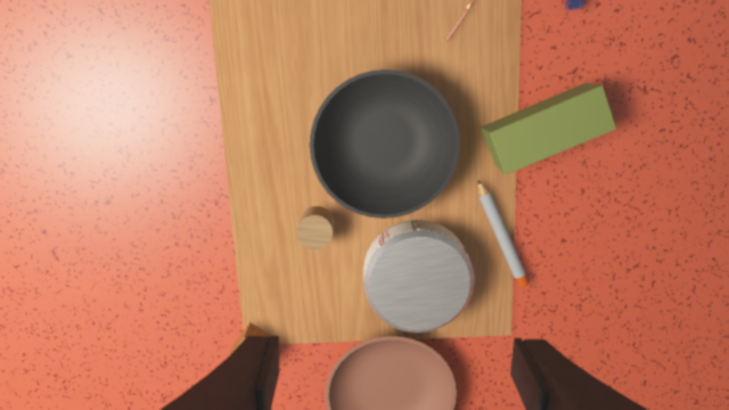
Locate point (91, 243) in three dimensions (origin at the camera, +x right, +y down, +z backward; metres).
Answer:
(-0.222, 0.031, -0.469)

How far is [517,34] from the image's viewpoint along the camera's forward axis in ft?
1.399

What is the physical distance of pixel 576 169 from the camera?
0.455 m

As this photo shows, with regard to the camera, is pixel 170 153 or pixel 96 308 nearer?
pixel 170 153

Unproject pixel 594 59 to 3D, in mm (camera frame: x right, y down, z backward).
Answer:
(172, -109, -433)

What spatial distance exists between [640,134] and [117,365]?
1.548 feet

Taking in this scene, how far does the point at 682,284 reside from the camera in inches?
18.97

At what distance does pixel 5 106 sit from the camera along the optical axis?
44.0 cm

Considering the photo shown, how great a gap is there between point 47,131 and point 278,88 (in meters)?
0.183

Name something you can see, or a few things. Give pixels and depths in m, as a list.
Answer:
- bowl (384, 144): 0.443 m
- block (549, 126): 0.411 m
- cylinder (316, 228): 0.437 m
- pen (502, 236): 0.457 m
- can (418, 276): 0.439 m

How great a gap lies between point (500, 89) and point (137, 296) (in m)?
0.339

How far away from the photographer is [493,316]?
19.15 inches

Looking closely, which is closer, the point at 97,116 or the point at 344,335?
the point at 97,116

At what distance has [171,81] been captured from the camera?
0.436 meters

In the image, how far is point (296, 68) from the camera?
43.2 centimetres

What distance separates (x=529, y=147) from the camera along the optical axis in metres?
0.415

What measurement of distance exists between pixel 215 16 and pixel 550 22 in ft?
0.808
